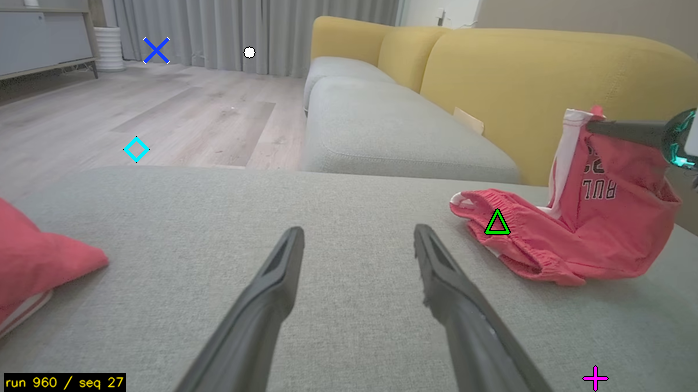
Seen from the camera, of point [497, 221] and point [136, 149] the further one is point [136, 149].
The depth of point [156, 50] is 328.5 centimetres.
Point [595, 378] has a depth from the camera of 19.7 centimetres.
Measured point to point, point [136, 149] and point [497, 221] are 153.4 centimetres apart.
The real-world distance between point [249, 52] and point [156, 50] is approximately 104.1 centimetres.
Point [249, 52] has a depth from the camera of 339.1 centimetres.
